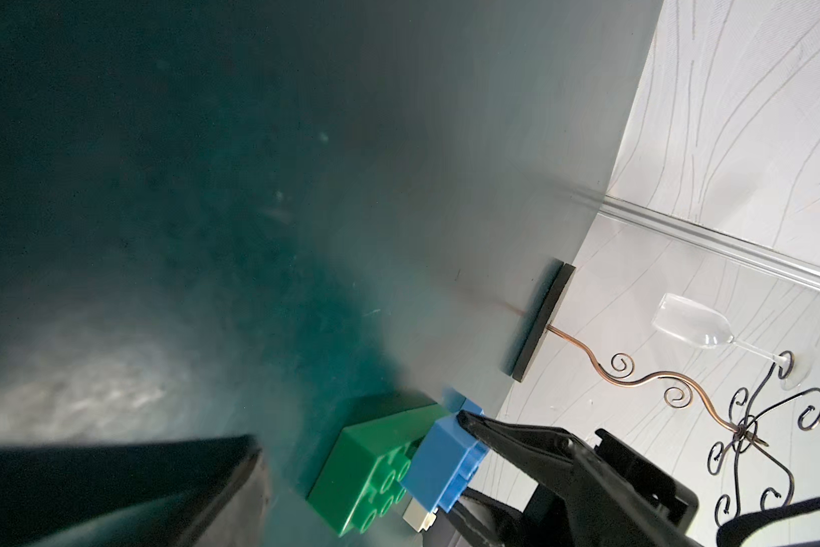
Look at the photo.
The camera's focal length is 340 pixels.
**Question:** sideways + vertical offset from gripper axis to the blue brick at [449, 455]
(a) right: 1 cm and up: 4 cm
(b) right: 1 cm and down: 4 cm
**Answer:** (b) right: 1 cm and down: 4 cm

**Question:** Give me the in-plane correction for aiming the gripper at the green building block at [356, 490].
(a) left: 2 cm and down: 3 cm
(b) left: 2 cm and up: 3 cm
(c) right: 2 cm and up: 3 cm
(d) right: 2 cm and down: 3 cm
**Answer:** (a) left: 2 cm and down: 3 cm

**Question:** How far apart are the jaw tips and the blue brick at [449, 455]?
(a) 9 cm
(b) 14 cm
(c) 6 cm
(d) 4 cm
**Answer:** (c) 6 cm

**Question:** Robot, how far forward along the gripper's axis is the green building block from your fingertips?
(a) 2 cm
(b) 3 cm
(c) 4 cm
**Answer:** (a) 2 cm

